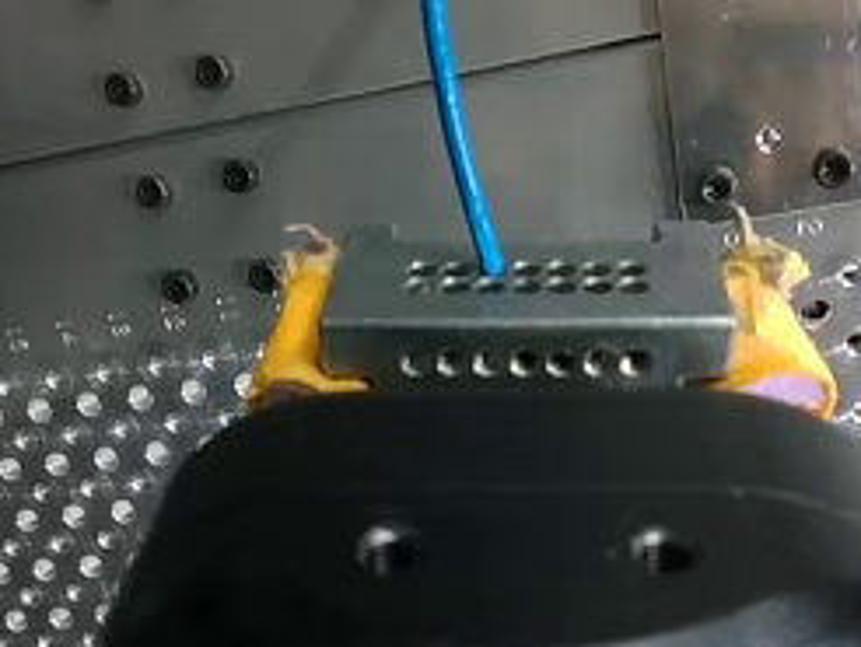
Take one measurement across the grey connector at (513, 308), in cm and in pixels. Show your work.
Real size ≈ 4.7 cm
Opposite edges: (322, 315), (727, 302)
Size in the image = √((727 − 322)² + (315 − 302)²) = 405 px
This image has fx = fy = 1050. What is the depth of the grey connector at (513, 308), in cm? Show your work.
Distance from the camera = focal length × real size / size in the image = 1050 × 4.7 / 405 = 12.2 cm
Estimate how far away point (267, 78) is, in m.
0.312
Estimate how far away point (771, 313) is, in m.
0.129
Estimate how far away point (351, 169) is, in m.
0.316
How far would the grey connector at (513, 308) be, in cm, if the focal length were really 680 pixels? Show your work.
Distance from the camera = focal length × real size / size in the image = 680 × 4.7 / 405 = 7.9 cm
